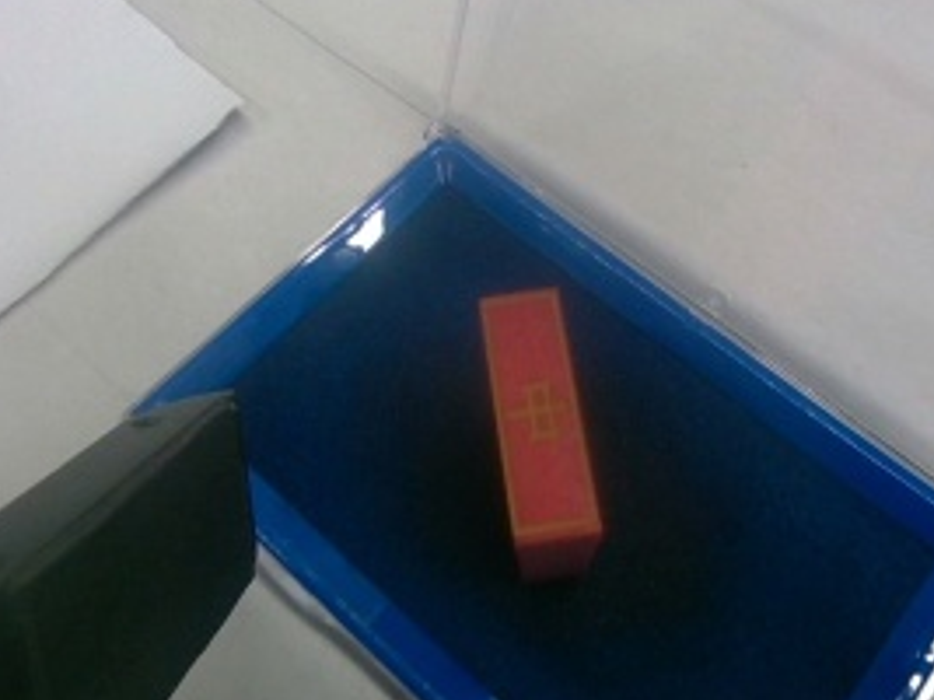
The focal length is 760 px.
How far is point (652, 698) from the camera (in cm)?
12.0
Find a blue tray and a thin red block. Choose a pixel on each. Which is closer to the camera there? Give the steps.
Blue tray: pixel (722, 666), depth ≈ 12.2 cm
Thin red block: pixel (533, 383), depth ≈ 9.3 cm
Comparison: 9.3 < 12.2
Answer: thin red block
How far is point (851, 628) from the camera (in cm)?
12.4
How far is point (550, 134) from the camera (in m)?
0.18
